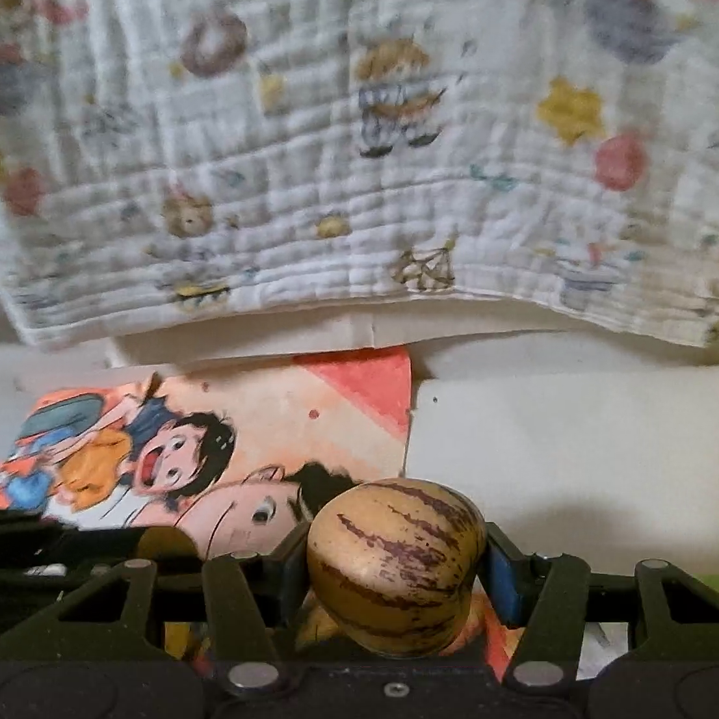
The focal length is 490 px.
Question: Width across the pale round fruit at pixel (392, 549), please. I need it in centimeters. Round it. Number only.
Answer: 4

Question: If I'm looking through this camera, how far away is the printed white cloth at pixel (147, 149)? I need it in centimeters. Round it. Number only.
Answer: 20

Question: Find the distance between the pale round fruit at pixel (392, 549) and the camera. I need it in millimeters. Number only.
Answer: 110

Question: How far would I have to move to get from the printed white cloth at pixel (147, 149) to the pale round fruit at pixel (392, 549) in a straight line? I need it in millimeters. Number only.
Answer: 228

